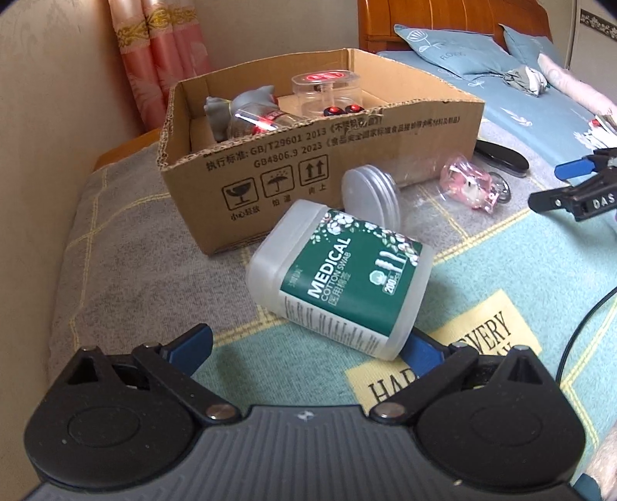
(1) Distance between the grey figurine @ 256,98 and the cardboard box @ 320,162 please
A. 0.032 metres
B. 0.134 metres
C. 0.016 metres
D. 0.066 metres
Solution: B
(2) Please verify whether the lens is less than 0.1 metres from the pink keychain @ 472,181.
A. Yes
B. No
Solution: B
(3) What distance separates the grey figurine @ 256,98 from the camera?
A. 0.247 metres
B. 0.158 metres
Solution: A
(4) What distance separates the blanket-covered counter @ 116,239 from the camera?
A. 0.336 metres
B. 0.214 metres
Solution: B
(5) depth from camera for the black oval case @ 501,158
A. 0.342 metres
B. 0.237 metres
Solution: B
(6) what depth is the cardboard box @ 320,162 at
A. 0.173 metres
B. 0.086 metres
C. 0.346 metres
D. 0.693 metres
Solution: A
